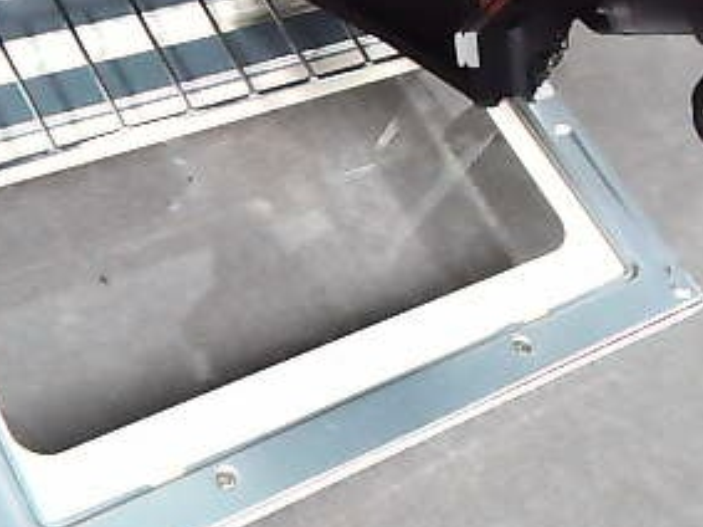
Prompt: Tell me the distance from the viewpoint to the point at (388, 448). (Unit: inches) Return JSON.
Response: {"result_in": 14.6}

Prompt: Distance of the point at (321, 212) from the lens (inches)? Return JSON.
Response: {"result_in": 17.7}

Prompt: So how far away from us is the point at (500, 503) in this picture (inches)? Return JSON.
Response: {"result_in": 16.3}

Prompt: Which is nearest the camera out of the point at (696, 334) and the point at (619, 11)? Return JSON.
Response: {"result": "point at (619, 11)"}

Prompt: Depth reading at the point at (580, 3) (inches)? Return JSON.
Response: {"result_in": 14.0}

